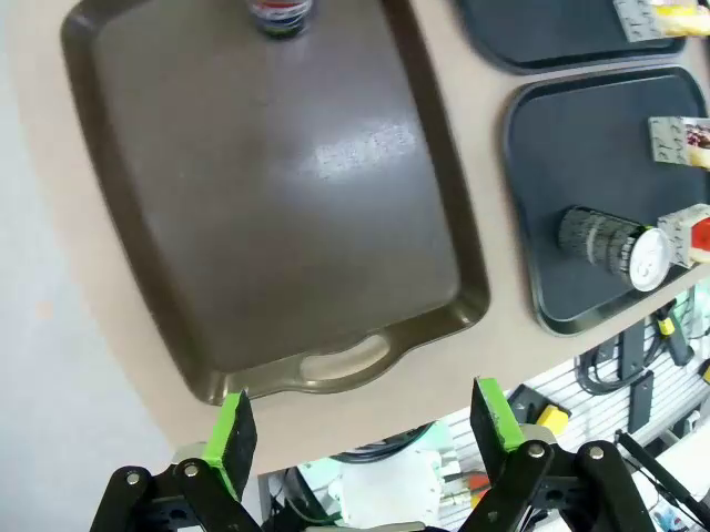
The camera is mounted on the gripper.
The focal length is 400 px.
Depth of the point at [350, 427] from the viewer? around 40.8 cm
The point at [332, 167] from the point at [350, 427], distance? around 26.3 cm
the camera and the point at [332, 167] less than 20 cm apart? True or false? false
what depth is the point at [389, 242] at around 34.3 cm
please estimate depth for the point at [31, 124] around 25.5 cm
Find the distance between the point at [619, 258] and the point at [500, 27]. around 22.9 cm
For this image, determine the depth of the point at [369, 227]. around 33.7 cm
